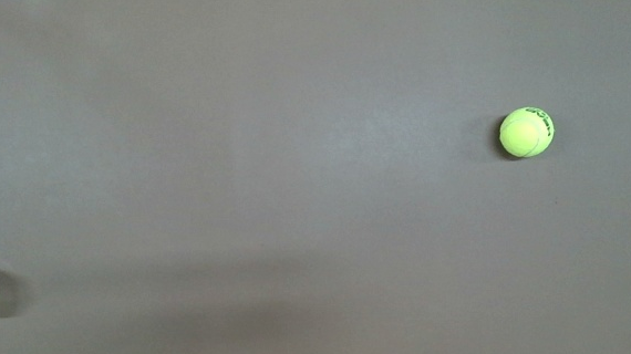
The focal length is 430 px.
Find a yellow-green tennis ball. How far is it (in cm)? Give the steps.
Pixel: (526, 128)
Edge pixels: (527, 107), (527, 156)
Size in pixels = 156 − 107 = 49 px
Real size ≈ 6.4 cm
Distance = focal length × real size / size in pixels = 430 × 6.4 / 49 = 56.2 cm
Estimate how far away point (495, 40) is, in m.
0.603
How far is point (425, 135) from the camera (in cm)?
61.9
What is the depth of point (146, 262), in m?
0.651
